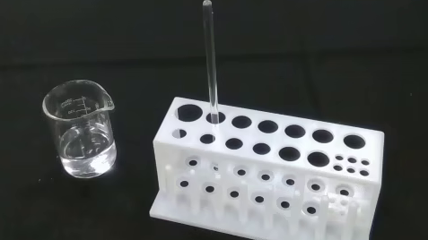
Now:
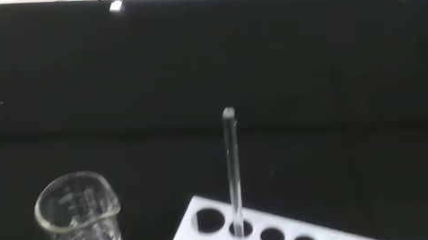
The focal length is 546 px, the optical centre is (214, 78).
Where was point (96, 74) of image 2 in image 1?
[81, 17]
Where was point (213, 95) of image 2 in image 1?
[188, 32]
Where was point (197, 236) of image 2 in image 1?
[180, 123]
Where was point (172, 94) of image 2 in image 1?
[152, 32]
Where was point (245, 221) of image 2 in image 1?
[219, 112]
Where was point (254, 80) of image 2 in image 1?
[224, 20]
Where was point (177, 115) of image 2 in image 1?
[156, 49]
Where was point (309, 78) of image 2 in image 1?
[272, 17]
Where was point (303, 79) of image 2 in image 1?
[267, 18]
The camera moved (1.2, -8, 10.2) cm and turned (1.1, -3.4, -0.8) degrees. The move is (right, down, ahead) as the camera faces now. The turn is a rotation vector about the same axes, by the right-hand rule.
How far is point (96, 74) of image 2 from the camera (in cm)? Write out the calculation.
Same point in image 1: (81, 17)
Lens distortion: small
With the camera's turn undone = (81, 17) rotated by (-1.1, 3.4, 0.8) degrees = (116, 27)
Disparity in y = 27 − 74 = -47 px
Pixels from centre = 27 − 78 = -51 px
Depth = (focal length × move down − pixels from centre × move ahead) ÷ disparity = (546 × (-8) − (-51) × 10.2) ÷ (-47) = (-4368 − (-520.2)) ÷ (-47) = -3847.8 ÷ (-47) = 81.9 cm
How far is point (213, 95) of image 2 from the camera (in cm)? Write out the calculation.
Same point in image 1: (188, 32)
Lens distortion: small
With the camera's turn undone = (188, 32) rotated by (-1.1, 3.4, 0.8) degrees = (221, 42)
Disparity in y = 42 − 95 = -53 px
Pixels from centre = 42 − 78 = -36 px
Depth = (focal length × move down − pixels from centre × move ahead) ÷ disparity = (546 × (-8) − (-36) × 10.2) ÷ (-53) = (-4368 − (-367.2)) ÷ (-53) = -4000.8 ÷ (-53) = 75.5 cm
